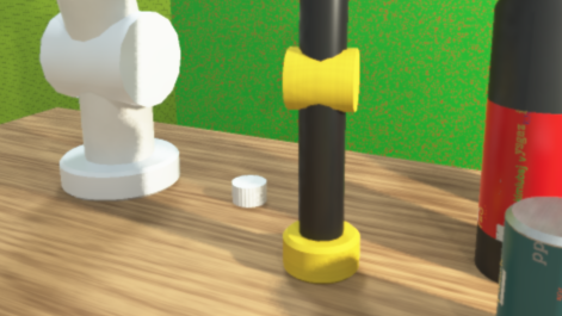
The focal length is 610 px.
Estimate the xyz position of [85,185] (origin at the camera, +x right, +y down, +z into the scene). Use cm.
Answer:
(-22.0, 3.0, 70.4)

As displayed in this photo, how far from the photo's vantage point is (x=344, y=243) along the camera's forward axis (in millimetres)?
531

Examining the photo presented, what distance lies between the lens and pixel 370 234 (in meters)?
0.624

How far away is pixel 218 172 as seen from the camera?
0.794 metres

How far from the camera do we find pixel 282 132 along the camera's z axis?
1331 mm

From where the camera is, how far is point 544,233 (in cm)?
37.9

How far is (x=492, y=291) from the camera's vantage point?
20.55 inches

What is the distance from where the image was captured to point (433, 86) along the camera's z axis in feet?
3.755

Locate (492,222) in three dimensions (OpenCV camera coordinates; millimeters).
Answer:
(180, 54, 524)

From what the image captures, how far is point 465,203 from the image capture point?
692mm

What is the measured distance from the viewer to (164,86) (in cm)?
72.3
